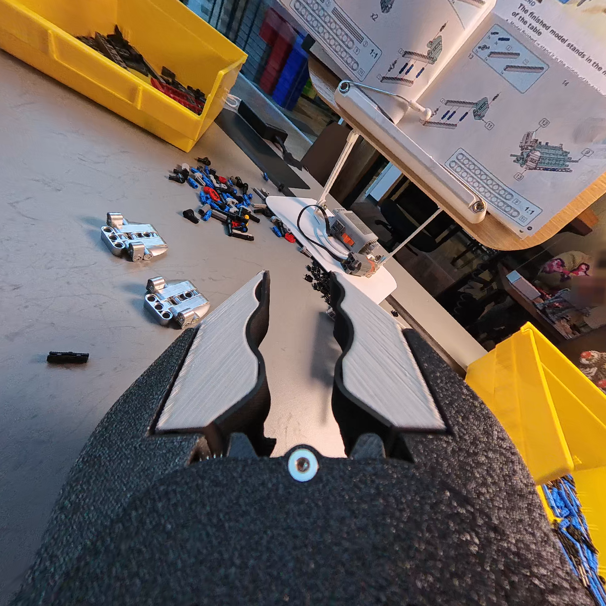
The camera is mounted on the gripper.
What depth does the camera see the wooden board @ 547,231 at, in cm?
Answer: 26.3 cm.
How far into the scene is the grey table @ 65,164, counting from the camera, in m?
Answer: 0.215 m.
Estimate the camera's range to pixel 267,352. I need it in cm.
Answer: 20.9 cm.
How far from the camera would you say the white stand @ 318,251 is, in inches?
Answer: 14.1 in.
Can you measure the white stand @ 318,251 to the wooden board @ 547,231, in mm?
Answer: 250 mm.
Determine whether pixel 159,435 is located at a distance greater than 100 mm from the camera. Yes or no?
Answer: No.
